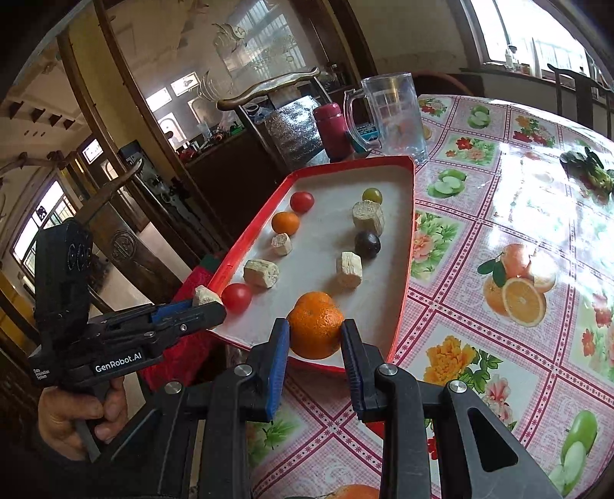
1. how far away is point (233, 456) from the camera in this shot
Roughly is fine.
Approximately 42mm.
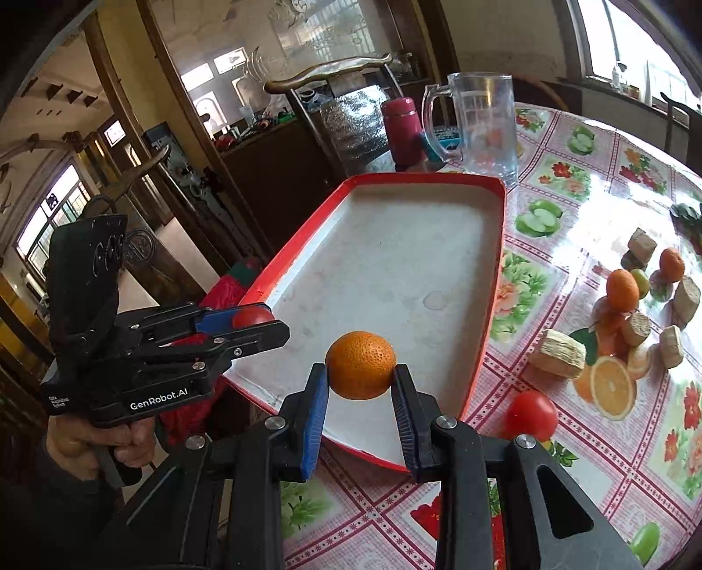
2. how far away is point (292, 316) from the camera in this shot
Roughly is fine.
Approximately 247mm.
